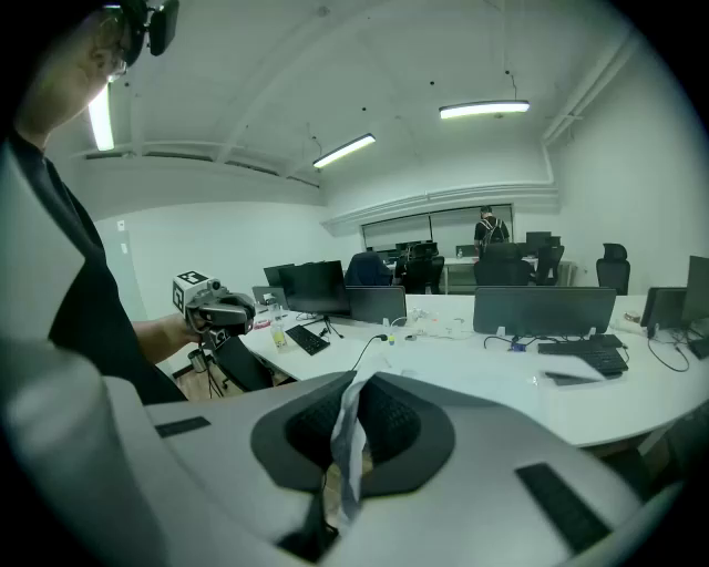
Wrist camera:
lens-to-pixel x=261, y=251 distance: 2.98 m
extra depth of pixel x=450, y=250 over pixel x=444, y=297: 2.23 m
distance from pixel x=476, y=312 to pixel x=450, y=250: 3.38 m
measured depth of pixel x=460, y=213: 3.23 m
